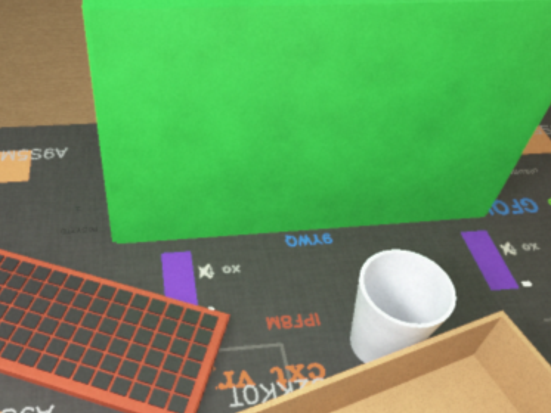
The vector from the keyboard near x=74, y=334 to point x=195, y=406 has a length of 14.4 cm.
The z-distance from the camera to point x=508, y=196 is 81.1 cm.
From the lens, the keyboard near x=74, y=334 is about 56.9 cm away.
